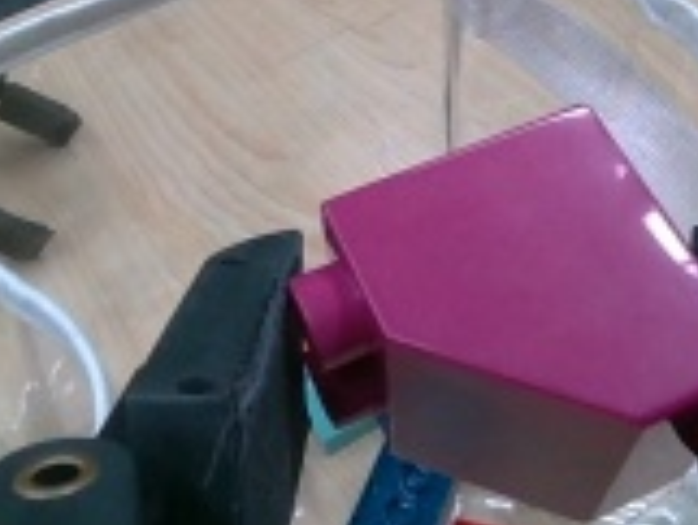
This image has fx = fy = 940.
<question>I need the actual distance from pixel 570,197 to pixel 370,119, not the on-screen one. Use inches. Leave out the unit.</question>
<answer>16.8</answer>
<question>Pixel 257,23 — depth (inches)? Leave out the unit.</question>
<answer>22.9</answer>
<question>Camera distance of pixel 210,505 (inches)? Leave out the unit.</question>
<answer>2.9</answer>
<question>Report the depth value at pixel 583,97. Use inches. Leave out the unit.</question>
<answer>12.1</answer>
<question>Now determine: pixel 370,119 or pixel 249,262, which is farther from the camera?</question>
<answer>pixel 370,119</answer>
